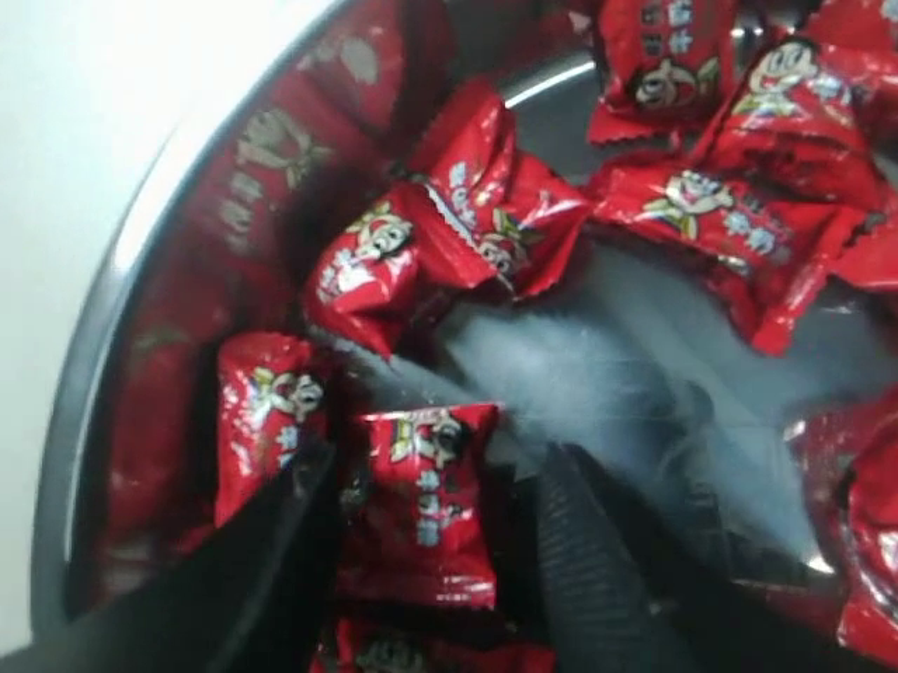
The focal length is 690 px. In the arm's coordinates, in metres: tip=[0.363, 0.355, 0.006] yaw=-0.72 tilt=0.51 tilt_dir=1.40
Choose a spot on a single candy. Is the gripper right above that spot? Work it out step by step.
Single candy: at (418, 523)
Spot straight below the gripper: (443, 490)
Error right in the picture ≈ -0.005 m
Error up in the picture ≈ -0.005 m
Picture right, in the arm's axes = (cos(yaw), sin(yaw)) = (cos(-0.72), sin(-0.72)) = (0.752, -0.659)
Picture up, in the arm's axes = (-sin(yaw), cos(yaw)) = (0.659, 0.752)
Move = error right * picture right + error up * picture up = -0.005 * (0.752, -0.659) + (-0.005) * (0.659, 0.752) = (-0.007, 0.000) m
Goal = tip + move = (0.363, 0.355) + (-0.007, 0.000) = (0.356, 0.355) m
Length of the move = sqrt((-0.007)^2 + 0.000^2) = 0.007 m
Lined up (within 0.02 m)? 0.007 < 0.02, so yes
